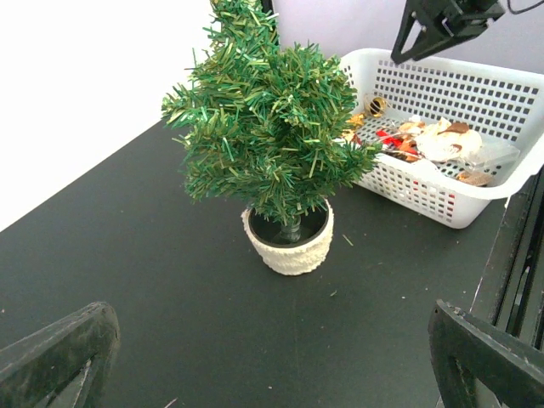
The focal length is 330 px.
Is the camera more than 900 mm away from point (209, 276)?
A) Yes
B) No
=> B
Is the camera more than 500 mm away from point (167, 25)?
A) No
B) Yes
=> B
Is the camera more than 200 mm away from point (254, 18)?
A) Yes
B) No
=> A
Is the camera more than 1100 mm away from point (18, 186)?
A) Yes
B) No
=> B
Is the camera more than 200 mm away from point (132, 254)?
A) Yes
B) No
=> A
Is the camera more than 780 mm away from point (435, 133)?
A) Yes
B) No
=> B
